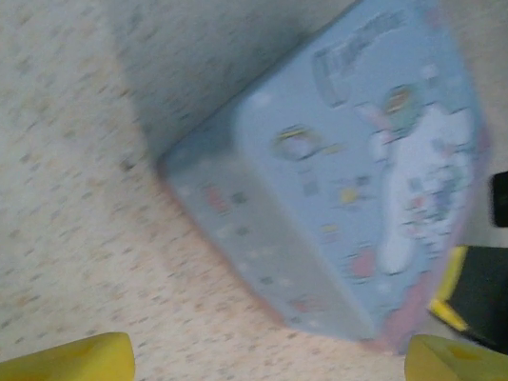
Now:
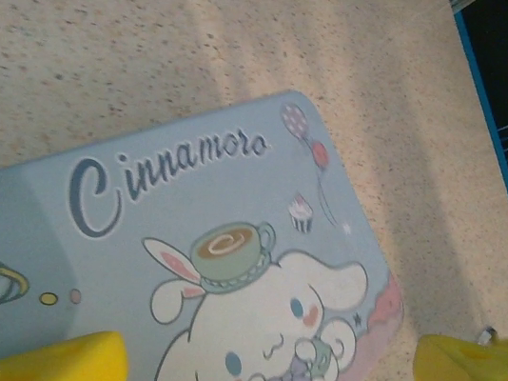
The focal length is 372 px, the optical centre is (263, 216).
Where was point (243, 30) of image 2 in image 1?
out of view
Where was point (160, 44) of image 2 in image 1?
out of view
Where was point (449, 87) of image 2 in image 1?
out of view
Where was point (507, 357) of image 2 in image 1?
on the gripper
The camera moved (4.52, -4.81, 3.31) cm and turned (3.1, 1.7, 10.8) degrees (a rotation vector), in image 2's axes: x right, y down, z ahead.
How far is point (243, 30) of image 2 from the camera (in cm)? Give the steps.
Same point in image 1: out of view, so can't triangulate
Depth ≈ 27.7 cm
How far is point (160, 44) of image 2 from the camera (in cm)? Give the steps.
Same point in image 1: out of view, so can't triangulate
Depth ≈ 22.7 cm
